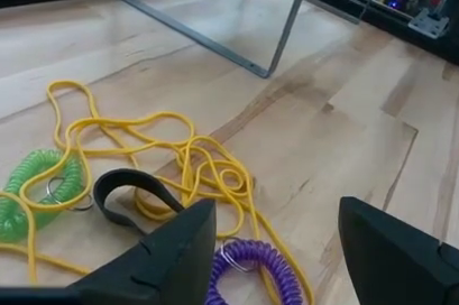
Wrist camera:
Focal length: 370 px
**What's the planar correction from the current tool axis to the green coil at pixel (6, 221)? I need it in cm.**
Move 11.9 cm left and 3.1 cm down.

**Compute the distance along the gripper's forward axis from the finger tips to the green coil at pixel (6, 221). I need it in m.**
About 0.044 m along the axis.

